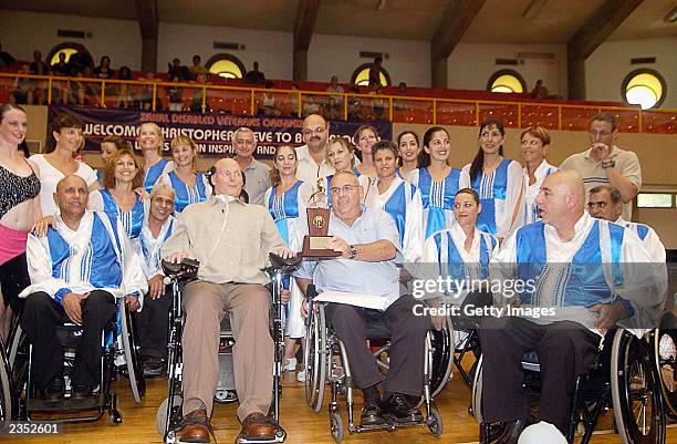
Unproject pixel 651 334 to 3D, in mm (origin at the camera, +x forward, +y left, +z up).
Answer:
(2555, -1281, -463)

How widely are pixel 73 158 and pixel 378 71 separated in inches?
386

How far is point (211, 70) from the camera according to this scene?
1305 centimetres

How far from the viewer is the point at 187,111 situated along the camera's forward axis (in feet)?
30.1

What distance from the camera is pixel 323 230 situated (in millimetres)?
2934

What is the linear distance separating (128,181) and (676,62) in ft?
43.8

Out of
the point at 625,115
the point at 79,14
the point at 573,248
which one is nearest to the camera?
the point at 573,248

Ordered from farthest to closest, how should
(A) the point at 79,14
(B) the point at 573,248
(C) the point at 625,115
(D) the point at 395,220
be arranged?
1. (A) the point at 79,14
2. (C) the point at 625,115
3. (D) the point at 395,220
4. (B) the point at 573,248

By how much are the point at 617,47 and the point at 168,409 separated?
45.8ft

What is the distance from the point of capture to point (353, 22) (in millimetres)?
13023

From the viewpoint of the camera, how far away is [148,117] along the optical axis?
29.5 ft

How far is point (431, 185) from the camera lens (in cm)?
387

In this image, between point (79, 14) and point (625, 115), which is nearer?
point (625, 115)

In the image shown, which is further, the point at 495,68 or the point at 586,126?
the point at 495,68

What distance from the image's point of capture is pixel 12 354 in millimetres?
2771

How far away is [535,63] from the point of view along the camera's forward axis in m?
14.1

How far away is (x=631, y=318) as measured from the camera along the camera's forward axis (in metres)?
2.39

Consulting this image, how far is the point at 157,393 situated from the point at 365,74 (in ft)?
36.5

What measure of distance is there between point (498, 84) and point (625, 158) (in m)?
10.5

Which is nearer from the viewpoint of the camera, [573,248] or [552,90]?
[573,248]

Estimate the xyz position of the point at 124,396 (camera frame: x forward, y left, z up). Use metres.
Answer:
(3.34, 1.15, -0.94)

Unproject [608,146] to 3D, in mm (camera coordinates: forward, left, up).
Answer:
(4008, -1740, 484)

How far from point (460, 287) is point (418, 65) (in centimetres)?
1155
